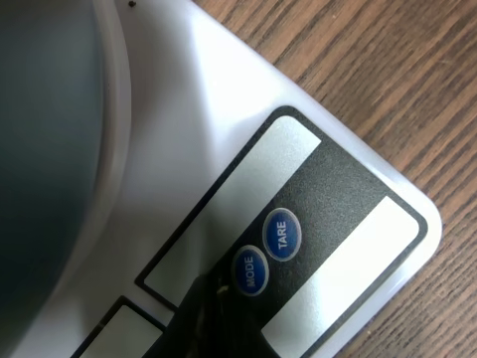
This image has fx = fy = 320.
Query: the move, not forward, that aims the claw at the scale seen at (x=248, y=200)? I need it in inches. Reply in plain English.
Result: 0.4 inches right and 1.1 inches up in the gripper's own frame.
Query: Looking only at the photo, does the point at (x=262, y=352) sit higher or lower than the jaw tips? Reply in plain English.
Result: The point at (x=262, y=352) is lower in the photo.
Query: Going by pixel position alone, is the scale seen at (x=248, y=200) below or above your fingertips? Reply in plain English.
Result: The scale seen at (x=248, y=200) appears above the fingertips in the camera image.
